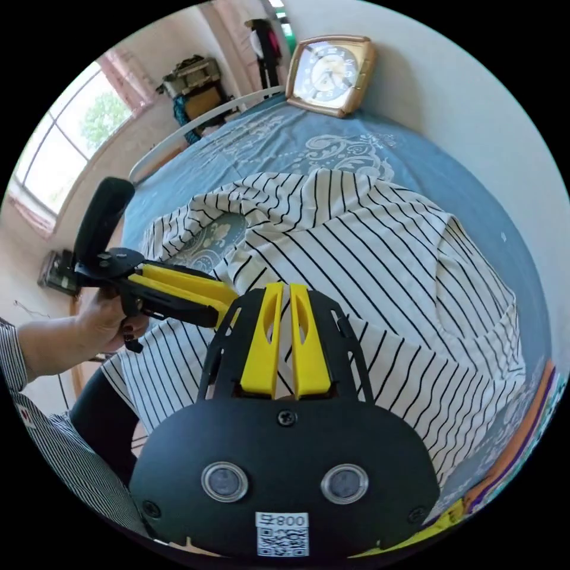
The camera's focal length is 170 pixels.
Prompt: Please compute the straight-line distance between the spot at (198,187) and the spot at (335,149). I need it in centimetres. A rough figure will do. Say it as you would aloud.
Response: Forty-seven centimetres

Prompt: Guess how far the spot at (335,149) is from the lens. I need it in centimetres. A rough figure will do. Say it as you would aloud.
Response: Thirty-nine centimetres

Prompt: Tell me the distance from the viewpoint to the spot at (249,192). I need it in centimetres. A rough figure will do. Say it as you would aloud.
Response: Thirty-six centimetres

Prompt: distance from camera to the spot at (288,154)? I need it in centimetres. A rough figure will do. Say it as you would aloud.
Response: Forty-two centimetres

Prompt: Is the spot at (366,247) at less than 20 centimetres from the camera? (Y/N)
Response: N

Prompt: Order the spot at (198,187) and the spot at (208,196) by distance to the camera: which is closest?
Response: The spot at (208,196)

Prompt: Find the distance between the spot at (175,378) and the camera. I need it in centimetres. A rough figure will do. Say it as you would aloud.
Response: Twenty-nine centimetres

